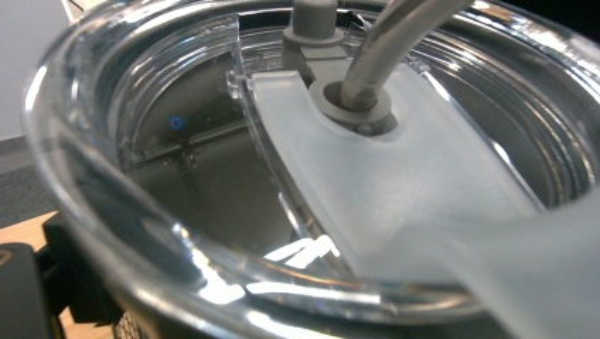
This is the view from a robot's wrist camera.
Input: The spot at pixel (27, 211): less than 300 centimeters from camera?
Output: yep
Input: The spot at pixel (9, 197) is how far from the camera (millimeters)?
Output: roughly 1226 millimeters
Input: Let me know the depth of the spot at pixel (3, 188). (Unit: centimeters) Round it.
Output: roughly 126 centimeters
